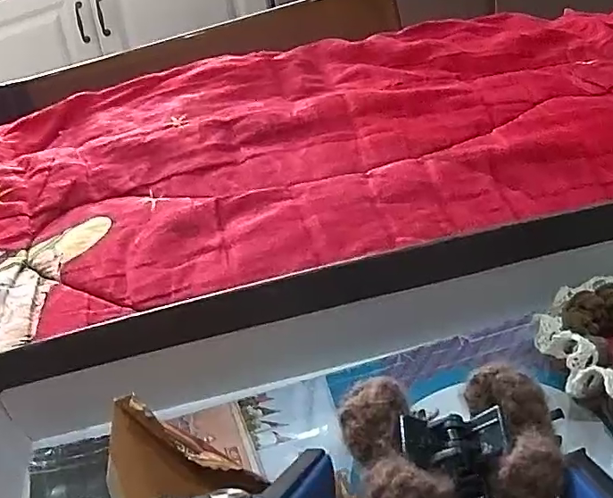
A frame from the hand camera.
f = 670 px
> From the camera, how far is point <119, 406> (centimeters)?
14.2
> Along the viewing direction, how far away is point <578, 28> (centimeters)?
48.7
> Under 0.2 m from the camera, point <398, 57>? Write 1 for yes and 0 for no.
0
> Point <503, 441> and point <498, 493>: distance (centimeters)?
1.3
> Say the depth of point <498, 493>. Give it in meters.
0.144
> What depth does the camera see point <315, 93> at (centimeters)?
44.0
